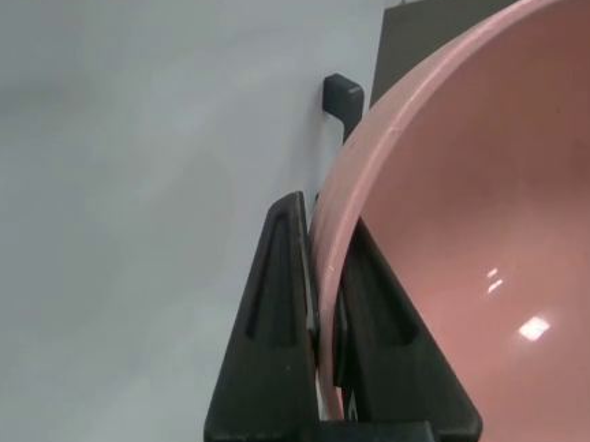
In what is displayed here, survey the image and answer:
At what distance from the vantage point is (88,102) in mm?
173

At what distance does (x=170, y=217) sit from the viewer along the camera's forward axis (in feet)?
0.764

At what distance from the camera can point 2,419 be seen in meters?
0.231

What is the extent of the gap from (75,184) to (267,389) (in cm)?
15.7

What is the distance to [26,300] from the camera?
0.202m

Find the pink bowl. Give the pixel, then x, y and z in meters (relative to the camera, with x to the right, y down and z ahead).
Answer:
(527, 214), at (0.080, -0.002, 0.156)

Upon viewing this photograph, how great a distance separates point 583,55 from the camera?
0.125 meters

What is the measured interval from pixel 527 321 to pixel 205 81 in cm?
16.4

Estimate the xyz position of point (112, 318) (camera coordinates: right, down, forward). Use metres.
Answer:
(-0.103, 0.055, 0.245)

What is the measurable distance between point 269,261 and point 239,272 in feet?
0.694

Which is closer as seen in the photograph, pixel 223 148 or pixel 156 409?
pixel 223 148

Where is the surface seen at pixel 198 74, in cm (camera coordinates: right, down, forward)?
(-4.3, -6.5, 19.9)

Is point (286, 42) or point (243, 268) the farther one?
point (243, 268)

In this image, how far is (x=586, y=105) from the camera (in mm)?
138

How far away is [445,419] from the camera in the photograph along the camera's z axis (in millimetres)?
64

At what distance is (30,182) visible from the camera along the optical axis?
0.175 metres

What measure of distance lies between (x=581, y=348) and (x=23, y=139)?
0.212 metres

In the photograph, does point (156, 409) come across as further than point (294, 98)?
Yes
